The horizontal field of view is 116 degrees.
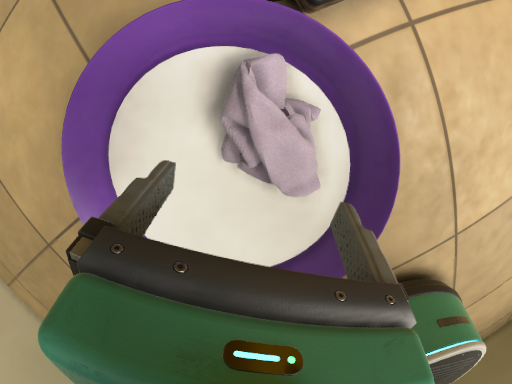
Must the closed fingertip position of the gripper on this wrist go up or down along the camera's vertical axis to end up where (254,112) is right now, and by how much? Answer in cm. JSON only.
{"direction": "up", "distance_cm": 8.9}

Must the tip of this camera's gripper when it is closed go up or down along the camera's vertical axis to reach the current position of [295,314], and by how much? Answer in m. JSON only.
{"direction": "down", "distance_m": 0.032}

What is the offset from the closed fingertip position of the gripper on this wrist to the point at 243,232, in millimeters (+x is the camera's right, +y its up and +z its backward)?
(-22, -67, -260)

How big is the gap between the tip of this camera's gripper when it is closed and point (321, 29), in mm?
196

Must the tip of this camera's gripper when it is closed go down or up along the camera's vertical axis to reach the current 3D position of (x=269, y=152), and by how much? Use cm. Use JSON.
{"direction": "up", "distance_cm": 4.9}

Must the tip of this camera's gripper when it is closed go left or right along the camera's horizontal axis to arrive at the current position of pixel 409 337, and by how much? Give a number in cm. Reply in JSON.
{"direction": "right", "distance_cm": 4.7}

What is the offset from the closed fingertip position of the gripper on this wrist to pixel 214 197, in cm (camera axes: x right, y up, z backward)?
(-6.6, -0.7, -22.9)

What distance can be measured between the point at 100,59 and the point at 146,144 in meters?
0.15

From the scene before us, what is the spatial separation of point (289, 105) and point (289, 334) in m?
0.28

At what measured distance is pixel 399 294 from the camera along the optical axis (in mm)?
78

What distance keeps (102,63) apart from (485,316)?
1.62m

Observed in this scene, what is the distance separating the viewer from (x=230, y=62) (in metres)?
0.30

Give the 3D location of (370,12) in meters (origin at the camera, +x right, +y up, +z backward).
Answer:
(0.183, 0.287, -0.303)

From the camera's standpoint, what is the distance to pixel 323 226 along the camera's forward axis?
0.41 meters

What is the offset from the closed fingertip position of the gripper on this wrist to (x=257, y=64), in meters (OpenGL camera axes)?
(0.001, 0.140, -0.085)

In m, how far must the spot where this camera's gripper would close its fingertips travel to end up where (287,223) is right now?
0.26

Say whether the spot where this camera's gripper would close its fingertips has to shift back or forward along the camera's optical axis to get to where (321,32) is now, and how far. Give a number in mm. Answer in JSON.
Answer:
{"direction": "forward", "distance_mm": 64}

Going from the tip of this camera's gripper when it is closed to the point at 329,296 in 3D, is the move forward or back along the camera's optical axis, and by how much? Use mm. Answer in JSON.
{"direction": "back", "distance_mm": 93}

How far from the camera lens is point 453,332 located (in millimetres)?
377

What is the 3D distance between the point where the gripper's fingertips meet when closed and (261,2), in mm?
203
